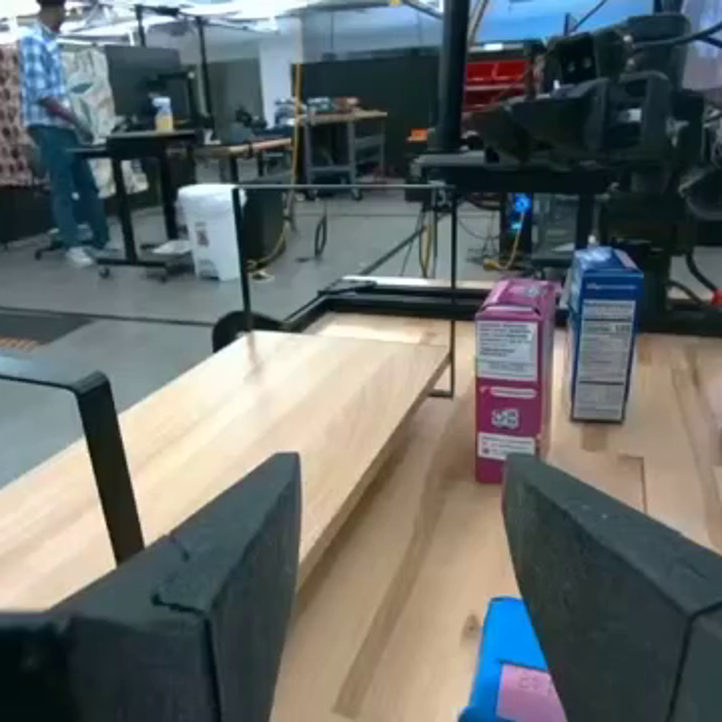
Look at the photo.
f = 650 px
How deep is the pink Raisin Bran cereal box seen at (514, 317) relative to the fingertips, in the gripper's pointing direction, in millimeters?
281 millimeters
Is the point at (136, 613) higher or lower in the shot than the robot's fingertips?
lower
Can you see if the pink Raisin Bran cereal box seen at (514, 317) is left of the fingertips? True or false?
false
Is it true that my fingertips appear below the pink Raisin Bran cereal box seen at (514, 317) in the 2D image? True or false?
true
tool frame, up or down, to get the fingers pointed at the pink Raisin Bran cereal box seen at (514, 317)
down
